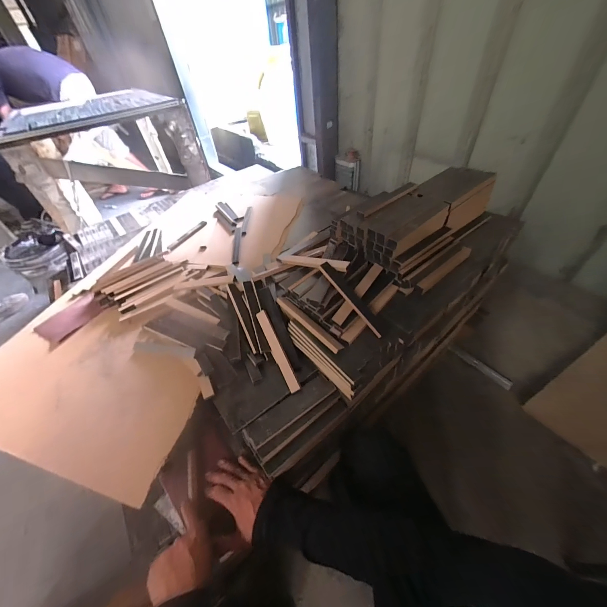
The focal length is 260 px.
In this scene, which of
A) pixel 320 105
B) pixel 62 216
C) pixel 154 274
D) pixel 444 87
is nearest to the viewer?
pixel 154 274

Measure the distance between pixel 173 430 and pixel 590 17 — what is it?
3.718 ft

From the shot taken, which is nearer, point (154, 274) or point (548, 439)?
point (154, 274)

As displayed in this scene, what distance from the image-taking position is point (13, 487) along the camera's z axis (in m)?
0.935

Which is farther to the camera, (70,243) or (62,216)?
(62,216)

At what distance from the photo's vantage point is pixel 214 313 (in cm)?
59.6

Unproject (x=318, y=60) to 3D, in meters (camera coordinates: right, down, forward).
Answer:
(0.061, -0.951, 1.035)

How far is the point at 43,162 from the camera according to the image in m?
1.160

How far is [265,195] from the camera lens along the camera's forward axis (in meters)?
1.096

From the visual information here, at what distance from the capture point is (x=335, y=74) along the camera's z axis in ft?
3.538

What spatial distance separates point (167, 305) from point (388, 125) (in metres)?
1.044

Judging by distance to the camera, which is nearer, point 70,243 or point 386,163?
point 70,243

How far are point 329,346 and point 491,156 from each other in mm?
814

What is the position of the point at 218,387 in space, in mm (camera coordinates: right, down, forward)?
(-164, 163, 510)

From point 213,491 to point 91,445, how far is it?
0.773ft

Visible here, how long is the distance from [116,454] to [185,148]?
1.497 meters

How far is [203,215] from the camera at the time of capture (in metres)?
0.997

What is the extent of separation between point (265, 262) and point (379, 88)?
864mm

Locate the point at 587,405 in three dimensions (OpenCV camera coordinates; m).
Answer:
(0.947, 0.338, 0.881)

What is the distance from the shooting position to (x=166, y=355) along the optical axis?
0.569 meters

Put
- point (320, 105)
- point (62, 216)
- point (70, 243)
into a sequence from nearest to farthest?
point (70, 243)
point (320, 105)
point (62, 216)

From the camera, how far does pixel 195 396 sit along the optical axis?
0.504 metres

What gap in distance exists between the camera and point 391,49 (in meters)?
0.887
